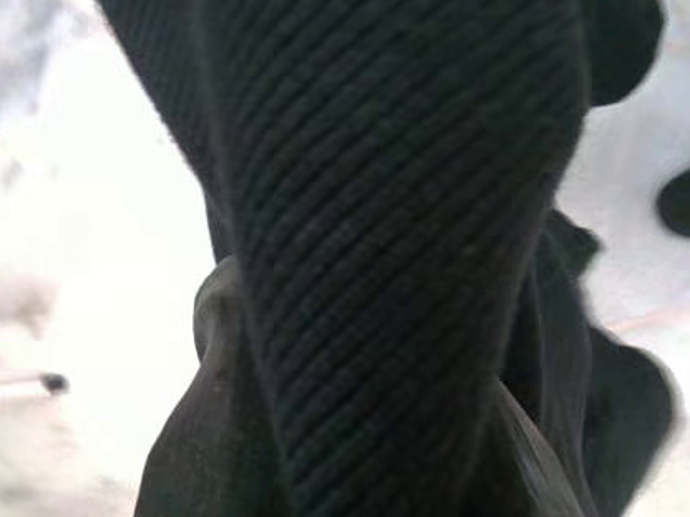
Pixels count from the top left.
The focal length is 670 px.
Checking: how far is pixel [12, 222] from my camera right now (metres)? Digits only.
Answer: 1.05
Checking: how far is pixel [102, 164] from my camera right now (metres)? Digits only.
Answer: 0.96
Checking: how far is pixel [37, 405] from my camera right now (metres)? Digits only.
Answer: 1.05
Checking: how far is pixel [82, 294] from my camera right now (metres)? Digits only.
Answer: 1.00
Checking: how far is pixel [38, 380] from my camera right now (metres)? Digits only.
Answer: 1.00
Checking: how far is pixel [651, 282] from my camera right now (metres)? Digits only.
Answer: 0.69
